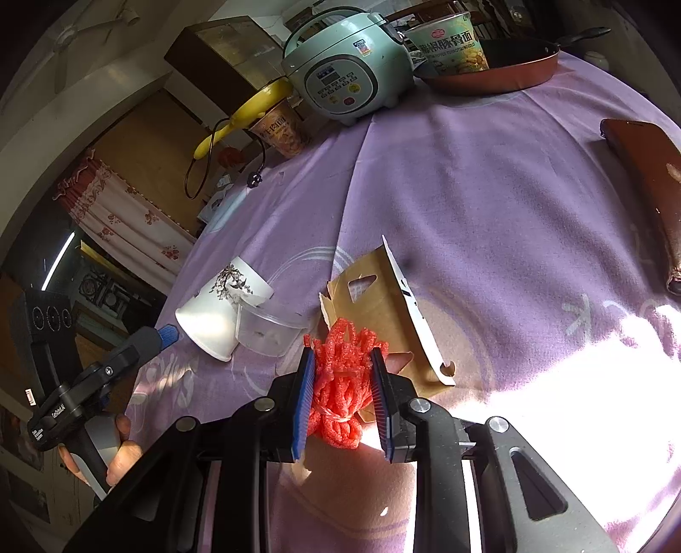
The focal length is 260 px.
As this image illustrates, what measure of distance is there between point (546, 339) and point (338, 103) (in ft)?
1.37

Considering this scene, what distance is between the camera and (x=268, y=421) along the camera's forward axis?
0.241 ft

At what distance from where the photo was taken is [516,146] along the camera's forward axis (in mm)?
162

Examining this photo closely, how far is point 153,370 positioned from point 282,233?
1.167 ft

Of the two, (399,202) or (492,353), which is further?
(399,202)

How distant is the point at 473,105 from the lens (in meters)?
0.23

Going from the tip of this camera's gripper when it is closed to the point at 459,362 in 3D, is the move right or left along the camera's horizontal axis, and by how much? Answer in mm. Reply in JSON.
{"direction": "right", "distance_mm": 57}

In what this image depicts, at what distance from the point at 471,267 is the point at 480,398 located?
0.07 metres

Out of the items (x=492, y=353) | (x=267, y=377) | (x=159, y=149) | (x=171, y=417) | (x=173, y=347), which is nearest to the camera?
(x=492, y=353)

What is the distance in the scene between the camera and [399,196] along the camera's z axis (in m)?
0.21

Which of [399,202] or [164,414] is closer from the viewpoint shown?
[399,202]

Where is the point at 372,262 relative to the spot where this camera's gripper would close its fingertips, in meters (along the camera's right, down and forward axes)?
(0.021, -0.056, 0.059)

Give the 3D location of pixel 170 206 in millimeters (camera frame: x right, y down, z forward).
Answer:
(-1347, -656, 1669)

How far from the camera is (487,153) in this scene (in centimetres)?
17.9

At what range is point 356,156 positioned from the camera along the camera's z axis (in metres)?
0.31

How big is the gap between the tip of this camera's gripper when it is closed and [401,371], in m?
0.03

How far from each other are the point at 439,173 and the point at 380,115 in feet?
0.79

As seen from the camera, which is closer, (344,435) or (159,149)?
(344,435)

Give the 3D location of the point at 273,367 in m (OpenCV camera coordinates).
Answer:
(-0.055, 0.062, 0.198)

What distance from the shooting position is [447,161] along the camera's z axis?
0.665ft

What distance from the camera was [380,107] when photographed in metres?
0.35

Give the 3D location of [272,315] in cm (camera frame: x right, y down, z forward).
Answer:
(-4.6, 1.7, 17.0)

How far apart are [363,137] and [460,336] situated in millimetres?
328

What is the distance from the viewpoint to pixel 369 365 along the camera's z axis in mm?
118

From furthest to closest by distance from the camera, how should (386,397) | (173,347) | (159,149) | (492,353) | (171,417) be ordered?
(159,149) → (173,347) → (171,417) → (492,353) → (386,397)

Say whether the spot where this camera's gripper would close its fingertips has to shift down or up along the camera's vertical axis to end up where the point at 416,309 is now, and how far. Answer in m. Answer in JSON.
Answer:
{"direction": "up", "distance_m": 0.025}

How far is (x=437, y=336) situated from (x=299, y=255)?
0.554 feet
